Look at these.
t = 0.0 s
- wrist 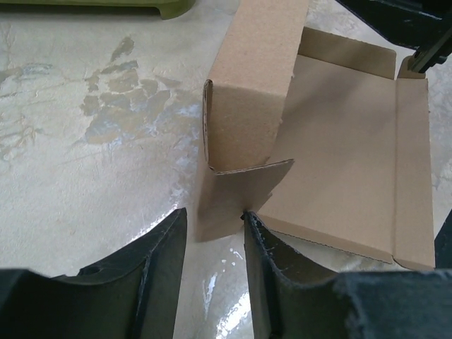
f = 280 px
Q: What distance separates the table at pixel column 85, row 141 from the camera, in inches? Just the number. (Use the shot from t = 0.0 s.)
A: 8.3
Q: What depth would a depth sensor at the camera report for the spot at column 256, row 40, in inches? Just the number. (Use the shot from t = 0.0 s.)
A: 4.3
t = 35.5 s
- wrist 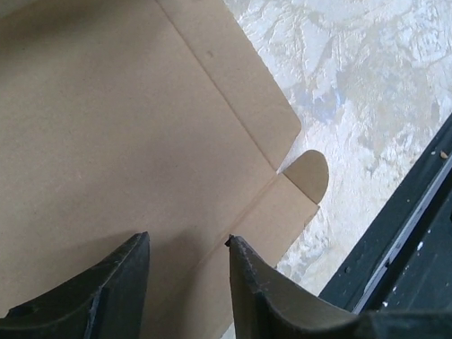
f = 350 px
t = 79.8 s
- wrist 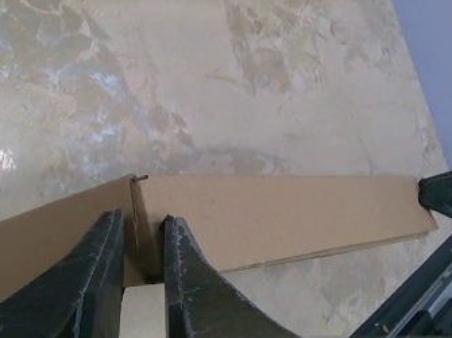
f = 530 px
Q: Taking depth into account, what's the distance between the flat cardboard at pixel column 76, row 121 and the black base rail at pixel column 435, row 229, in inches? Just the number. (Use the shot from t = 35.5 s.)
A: 10.2
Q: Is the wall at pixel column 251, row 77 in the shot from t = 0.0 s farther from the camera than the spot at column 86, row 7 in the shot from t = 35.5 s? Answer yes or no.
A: No.
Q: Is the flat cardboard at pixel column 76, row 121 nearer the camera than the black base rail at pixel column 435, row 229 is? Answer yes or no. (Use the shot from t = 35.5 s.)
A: Yes.
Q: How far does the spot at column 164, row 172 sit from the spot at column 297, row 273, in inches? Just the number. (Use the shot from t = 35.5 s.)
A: 3.7
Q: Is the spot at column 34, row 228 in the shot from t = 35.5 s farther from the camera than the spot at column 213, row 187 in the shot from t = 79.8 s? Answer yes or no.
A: No.
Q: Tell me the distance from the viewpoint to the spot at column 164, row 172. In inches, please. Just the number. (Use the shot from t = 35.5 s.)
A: 6.4
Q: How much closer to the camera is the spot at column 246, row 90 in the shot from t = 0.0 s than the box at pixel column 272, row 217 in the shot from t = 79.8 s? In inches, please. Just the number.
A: 3.5
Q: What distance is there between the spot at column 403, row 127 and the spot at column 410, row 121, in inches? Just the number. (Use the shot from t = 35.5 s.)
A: 0.5
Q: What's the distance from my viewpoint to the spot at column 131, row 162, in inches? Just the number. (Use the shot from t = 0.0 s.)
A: 8.4
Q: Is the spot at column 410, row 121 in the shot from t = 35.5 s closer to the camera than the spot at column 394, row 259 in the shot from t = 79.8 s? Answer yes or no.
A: Yes.
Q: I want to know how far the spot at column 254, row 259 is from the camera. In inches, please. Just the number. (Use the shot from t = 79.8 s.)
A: 6.8
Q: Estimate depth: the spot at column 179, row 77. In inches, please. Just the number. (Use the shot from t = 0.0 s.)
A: 10.1
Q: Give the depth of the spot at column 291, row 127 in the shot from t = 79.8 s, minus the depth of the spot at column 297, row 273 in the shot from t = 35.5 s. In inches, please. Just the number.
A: 10.7
